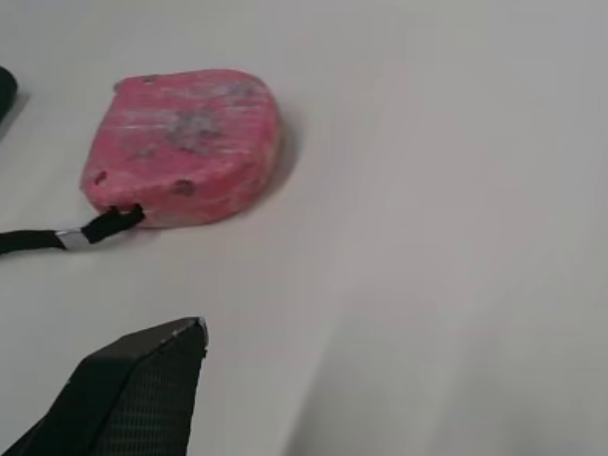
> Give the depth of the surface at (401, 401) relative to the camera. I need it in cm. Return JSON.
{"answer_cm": 12.9}
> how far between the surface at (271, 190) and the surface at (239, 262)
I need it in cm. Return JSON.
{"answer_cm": 2.9}
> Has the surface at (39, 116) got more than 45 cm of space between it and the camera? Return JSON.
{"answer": false}
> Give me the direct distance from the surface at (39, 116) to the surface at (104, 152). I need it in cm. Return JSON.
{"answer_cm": 7.8}
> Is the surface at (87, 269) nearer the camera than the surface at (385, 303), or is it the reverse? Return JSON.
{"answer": "surface at (385, 303)"}
